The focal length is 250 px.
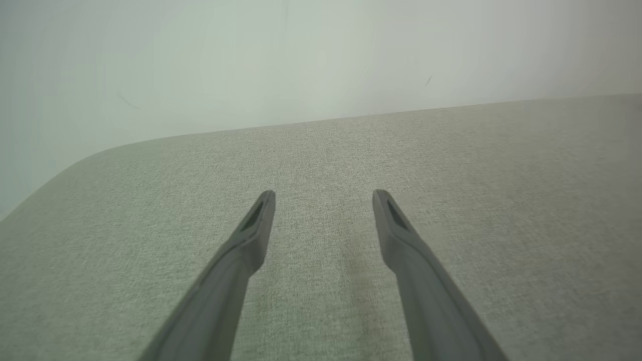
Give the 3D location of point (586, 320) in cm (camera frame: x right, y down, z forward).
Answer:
(13.7, 6.8, 11.9)

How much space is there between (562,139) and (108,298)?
0.416 m

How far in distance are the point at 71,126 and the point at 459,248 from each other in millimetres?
670

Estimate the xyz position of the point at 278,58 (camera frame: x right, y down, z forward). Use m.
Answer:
(-0.078, -0.236, 0.435)

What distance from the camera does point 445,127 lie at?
0.285 m

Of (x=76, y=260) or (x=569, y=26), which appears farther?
(x=569, y=26)

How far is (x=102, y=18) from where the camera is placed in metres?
0.369

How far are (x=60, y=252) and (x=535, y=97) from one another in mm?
810

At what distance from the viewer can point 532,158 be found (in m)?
0.223

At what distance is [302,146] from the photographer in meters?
0.270

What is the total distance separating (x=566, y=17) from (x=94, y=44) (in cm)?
85.6

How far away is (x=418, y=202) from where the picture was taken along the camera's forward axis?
0.608ft

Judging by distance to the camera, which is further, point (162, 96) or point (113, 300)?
point (162, 96)

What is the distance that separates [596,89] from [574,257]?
2.230ft

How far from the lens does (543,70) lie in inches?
19.61

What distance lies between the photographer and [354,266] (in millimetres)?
149

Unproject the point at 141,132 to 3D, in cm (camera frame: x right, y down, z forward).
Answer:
(-36.0, -11.7, 48.0)

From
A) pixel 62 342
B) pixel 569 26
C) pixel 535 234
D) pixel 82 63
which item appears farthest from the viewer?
pixel 569 26

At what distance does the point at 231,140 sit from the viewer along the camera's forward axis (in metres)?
0.304

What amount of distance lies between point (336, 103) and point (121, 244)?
423 mm

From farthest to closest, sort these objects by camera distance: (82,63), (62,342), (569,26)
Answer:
(569,26) → (82,63) → (62,342)

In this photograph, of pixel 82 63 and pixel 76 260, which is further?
pixel 82 63

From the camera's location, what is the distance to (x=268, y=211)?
0.328ft
